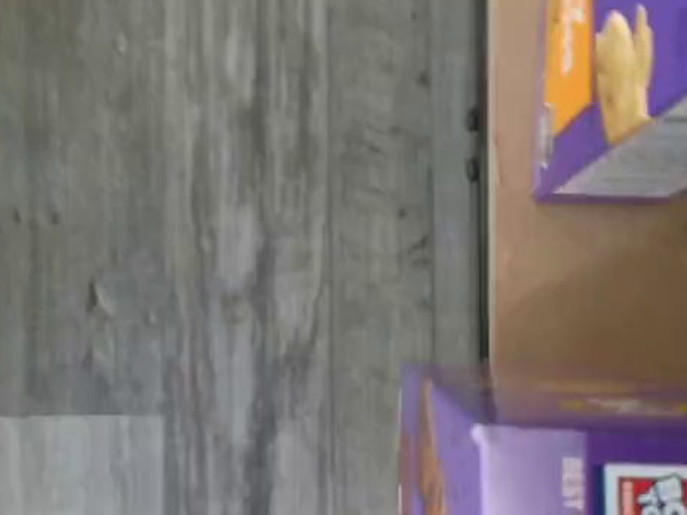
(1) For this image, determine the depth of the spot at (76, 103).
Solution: Approximately 41.5 cm
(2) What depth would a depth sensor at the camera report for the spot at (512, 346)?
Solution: Approximately 33.9 cm
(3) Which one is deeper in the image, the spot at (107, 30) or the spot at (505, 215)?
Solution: The spot at (107, 30)
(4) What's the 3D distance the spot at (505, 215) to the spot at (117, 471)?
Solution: Approximately 20.6 cm
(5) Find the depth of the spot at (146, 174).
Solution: Approximately 41.3 cm
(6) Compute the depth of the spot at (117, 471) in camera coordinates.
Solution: Approximately 40.1 cm
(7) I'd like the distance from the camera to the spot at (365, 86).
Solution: Approximately 41.7 cm
